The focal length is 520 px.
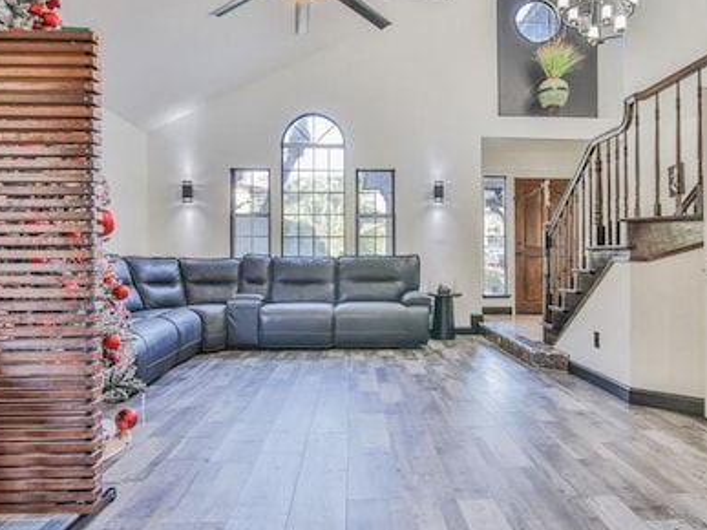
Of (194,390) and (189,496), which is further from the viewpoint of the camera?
(194,390)

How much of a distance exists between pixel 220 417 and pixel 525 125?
528 cm

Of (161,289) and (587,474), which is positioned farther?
(161,289)

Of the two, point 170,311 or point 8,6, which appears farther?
point 170,311

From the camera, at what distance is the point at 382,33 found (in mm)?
6541

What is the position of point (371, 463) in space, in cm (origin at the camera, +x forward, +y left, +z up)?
(246, -9, -93)

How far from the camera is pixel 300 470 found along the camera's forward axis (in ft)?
7.88

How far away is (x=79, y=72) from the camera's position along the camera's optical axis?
1913mm

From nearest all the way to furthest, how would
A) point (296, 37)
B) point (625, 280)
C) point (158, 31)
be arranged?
1. point (625, 280)
2. point (158, 31)
3. point (296, 37)

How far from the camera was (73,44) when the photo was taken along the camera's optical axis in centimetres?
191

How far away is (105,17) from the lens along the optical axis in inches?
159

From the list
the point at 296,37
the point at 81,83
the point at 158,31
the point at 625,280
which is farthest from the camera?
the point at 296,37

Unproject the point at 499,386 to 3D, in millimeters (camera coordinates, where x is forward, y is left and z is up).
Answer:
(3873, -1111, -914)

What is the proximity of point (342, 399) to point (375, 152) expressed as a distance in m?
3.84

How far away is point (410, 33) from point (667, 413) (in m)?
5.30

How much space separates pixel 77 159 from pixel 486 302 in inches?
254

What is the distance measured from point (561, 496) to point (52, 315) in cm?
206

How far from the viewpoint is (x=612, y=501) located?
1.99m

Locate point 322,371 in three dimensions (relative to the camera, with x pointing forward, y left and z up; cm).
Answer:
(452, 25, -92)

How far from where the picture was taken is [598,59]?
675 centimetres

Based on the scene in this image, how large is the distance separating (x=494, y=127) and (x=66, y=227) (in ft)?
18.7

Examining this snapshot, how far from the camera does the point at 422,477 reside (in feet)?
7.47

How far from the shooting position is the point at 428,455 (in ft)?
8.31
